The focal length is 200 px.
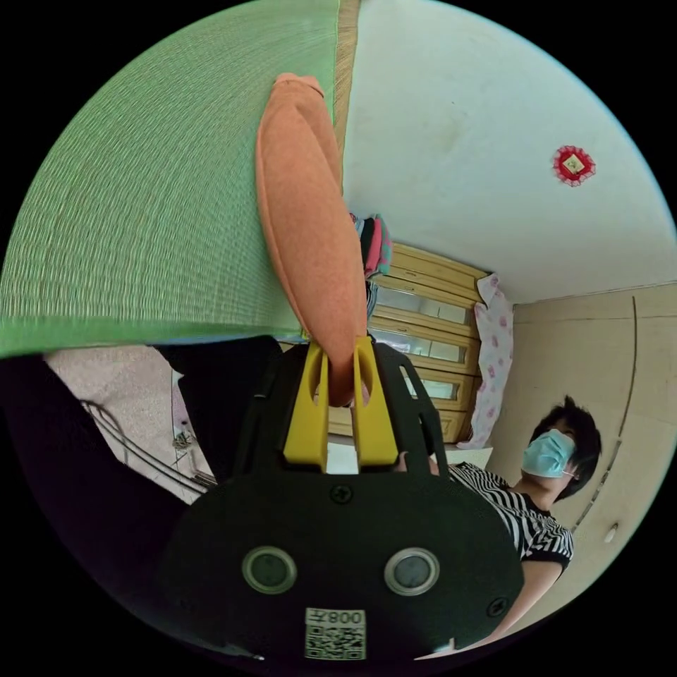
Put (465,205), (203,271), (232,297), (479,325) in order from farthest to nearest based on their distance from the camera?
(479,325) → (465,205) → (232,297) → (203,271)

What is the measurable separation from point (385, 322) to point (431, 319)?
414mm

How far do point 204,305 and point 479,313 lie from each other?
195.2 cm

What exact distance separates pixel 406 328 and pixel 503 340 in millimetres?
1095

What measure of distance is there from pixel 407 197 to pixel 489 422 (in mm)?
2041

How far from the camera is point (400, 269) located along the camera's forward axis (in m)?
1.525

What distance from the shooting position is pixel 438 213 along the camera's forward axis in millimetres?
1048

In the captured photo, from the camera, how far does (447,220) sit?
1.091 meters

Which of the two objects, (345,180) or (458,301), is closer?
(345,180)

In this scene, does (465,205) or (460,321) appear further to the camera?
(460,321)

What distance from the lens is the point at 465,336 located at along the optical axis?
1606 mm

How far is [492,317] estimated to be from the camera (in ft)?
5.136

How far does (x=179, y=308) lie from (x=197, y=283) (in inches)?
1.11

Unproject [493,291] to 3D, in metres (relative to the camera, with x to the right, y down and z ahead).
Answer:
(1.453, -0.512, 1.549)

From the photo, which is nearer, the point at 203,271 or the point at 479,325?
the point at 203,271

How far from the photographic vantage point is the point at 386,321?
1.563 m

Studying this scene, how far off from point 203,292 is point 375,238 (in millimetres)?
1245

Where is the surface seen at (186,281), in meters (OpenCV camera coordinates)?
(-0.128, -0.052, 0.128)

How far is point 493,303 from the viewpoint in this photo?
5.139 ft

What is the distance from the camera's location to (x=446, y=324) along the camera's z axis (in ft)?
5.204

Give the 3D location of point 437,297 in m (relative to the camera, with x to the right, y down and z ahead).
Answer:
(0.807, -0.403, 1.548)

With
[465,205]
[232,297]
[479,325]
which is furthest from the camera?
[479,325]

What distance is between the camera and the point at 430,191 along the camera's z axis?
34.26 inches
